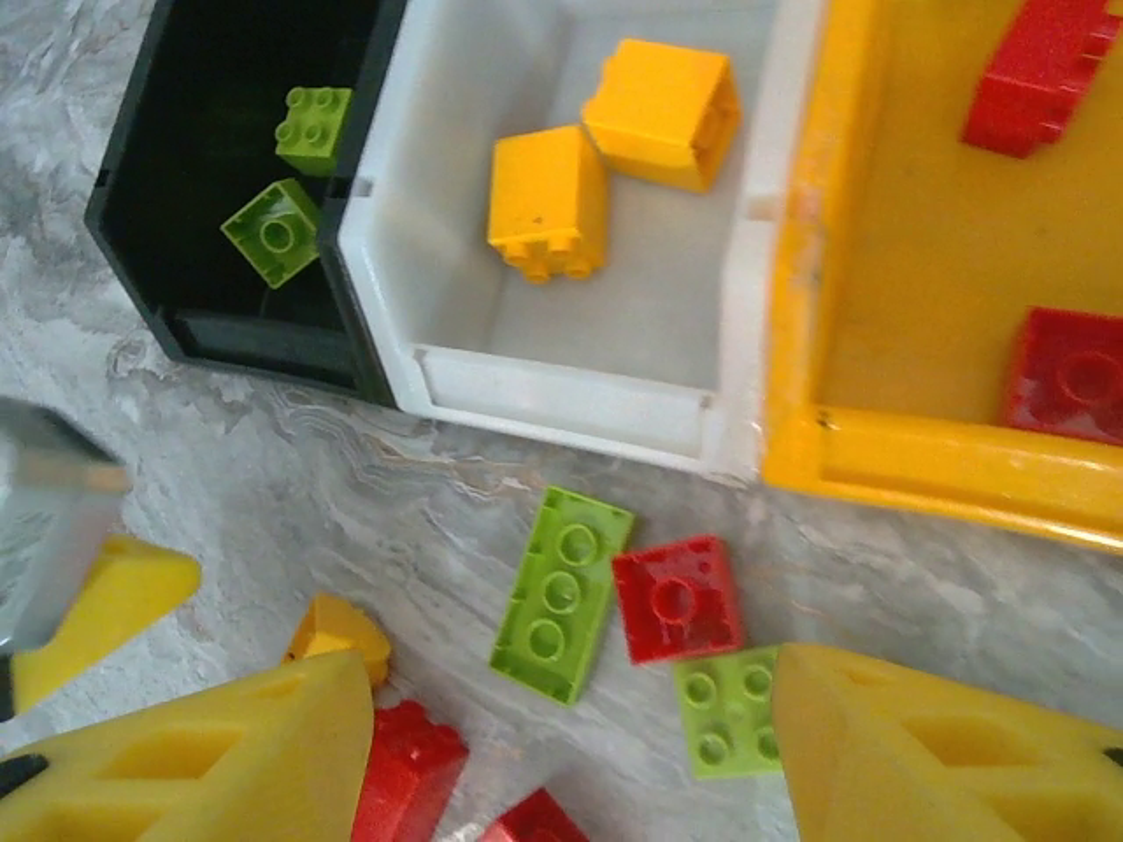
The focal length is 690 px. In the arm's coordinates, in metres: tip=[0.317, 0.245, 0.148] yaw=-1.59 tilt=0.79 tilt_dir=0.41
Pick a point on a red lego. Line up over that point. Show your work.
Red lego: pixel (1043, 69)
Where the gripper would land: (723, 641)
Offset right in the image ≈ 0.096 m
Offset up in the image ≈ 0.142 m
Image right, in the arm's axes = (cos(yaw), sin(yaw)) = (cos(-1.59), sin(-1.59)) = (-0.019, -1.000)
Image up, in the arm's axes = (-sin(yaw), cos(yaw)) = (1.000, -0.019)
Move = offset right × image right + offset up × image up = 0.096 × (-0.019, -1.000) + 0.142 × (1.000, -0.019) = (0.140, -0.099) m
Goal = tip + move = (0.317, 0.245) + (0.140, -0.099) = (0.457, 0.146) m
Distance to move = √(0.140² + (-0.099)²) = 0.171 m
Lined up to begin with (within 0.02 m)? 0.171 ≥ 0.02, so no
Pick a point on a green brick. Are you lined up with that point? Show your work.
Green brick: pixel (548, 641)
Where the gripper would land: (723, 641)
Offset right in the image ≈ -0.059 m
Offset up in the image ≈ 0.000 m
Image right, in the arm's axes = (cos(yaw), sin(yaw)) = (cos(-1.59), sin(-1.59)) = (-0.019, -1.000)
Image up, in the arm's axes = (-sin(yaw), cos(yaw)) = (1.000, -0.019)
Move = offset right × image right + offset up × image up = -0.059 × (-0.019, -1.000) + 0.000 × (1.000, -0.019) = (0.001, 0.059) m
Goal = tip + move = (0.317, 0.245) + (0.001, 0.059) = (0.318, 0.304) m
Distance to move = √(0.001² + 0.059²) = 0.059 m
Lined up (within 0.02 m)? 0.059 ≥ 0.02, so no
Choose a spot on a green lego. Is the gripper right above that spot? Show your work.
Green lego: pixel (271, 228)
Where the gripper would land: (723, 641)
Offset right in the image ≈ -0.170 m
Offset up in the image ≈ 0.163 m
Image right, in the arm's axes = (cos(yaw), sin(yaw)) = (cos(-1.59), sin(-1.59)) = (-0.019, -1.000)
Image up, in the arm's axes = (-sin(yaw), cos(yaw)) = (1.000, -0.019)
Move = offset right × image right + offset up × image up = -0.170 × (-0.019, -1.000) + 0.163 × (1.000, -0.019) = (0.166, 0.167) m
Goal = tip + move = (0.317, 0.245) + (0.166, 0.167) = (0.483, 0.412) m
Distance to move = √(0.166² + 0.167²) = 0.235 m
Lined up (within 0.02 m)? 0.235 ≥ 0.02, so no
